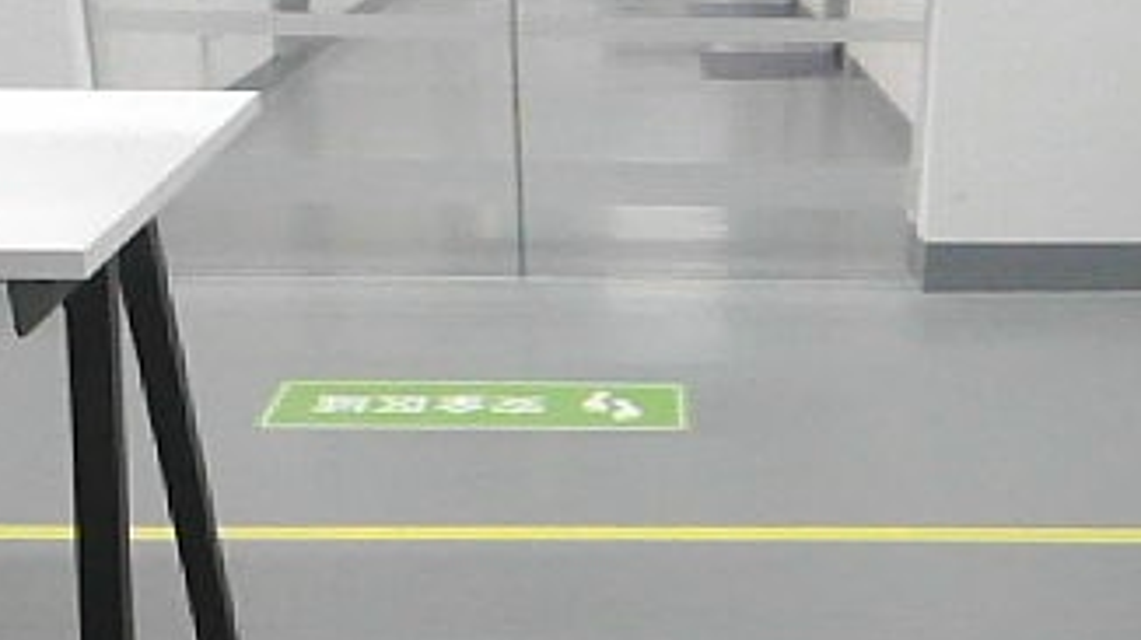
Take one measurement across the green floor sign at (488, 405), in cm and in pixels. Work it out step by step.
Real size ≈ 73.0 cm
Edge pixels: (271, 405), (684, 405)
Apparent size = 684 − 271 = 413 px
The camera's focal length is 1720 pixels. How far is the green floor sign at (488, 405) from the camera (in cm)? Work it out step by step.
Depth = focal length × real size ÷ apparent size = 1720 × 73.0 ÷ 413 = 304.0 cm
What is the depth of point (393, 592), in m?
2.35
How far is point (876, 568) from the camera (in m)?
2.46
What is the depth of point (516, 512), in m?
2.62
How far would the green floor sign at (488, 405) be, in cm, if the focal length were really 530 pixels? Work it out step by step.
Depth = focal length × real size ÷ apparent size = 530 × 73.0 ÷ 413 = 93.7 cm
